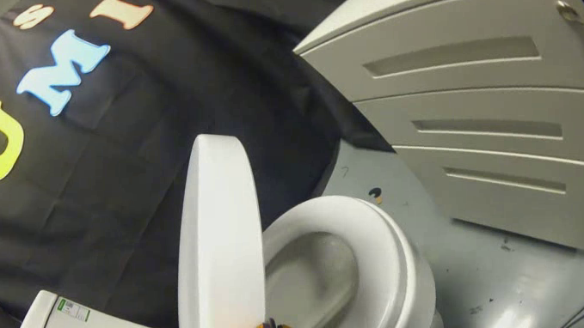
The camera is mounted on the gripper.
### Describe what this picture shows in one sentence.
A white toilet with its lid raised stands on a grey floor beside a grey unit with drawer-like panels, in front of a black cloth decorated with colourful letters.

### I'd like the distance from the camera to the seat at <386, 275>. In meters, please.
0.230

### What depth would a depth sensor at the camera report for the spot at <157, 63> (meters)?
0.923

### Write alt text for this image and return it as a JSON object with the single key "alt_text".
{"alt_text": "Tilted view of an open white toilet next to a grey drawer unit, with colourful letters on a black cloth behind"}

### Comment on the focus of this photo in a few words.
Slightly soft and grainy

